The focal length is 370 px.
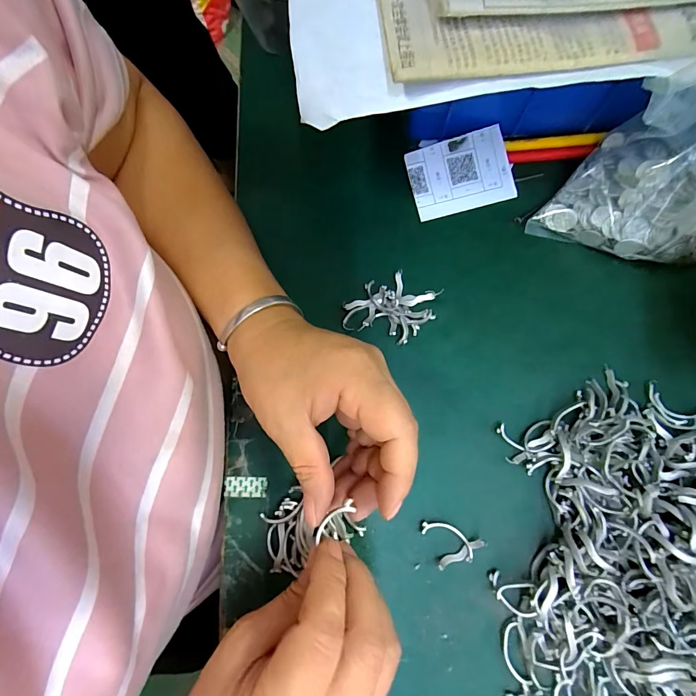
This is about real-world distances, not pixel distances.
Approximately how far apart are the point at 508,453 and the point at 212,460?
18.6cm

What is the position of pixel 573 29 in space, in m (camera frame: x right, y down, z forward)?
(0.119, -0.168, 0.194)

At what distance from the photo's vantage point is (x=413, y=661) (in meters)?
0.223

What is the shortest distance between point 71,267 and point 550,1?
26.2cm

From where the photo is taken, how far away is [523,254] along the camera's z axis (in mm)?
277

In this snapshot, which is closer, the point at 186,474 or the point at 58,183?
the point at 58,183

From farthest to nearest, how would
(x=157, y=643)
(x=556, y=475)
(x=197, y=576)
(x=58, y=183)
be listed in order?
(x=556, y=475) > (x=197, y=576) > (x=157, y=643) > (x=58, y=183)

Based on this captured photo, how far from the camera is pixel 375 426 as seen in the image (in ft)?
0.539

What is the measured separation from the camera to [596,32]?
19.5 cm

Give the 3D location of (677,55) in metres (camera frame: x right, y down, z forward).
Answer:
(0.173, -0.154, 0.194)

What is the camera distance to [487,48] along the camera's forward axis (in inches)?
7.65

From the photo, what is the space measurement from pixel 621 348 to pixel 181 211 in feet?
1.016

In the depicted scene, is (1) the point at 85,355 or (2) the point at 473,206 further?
(2) the point at 473,206

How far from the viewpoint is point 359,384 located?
6.44 inches

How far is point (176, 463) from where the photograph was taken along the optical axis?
0.186 meters

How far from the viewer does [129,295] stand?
0.520 ft

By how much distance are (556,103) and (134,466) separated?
1.134 feet

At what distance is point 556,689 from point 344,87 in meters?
0.374

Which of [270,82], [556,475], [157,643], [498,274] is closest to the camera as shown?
[157,643]

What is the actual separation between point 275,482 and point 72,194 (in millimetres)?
189

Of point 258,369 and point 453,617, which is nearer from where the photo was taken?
point 258,369

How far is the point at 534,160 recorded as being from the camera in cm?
28.4

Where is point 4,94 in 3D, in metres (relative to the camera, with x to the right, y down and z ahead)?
(-0.120, -0.088, 0.129)
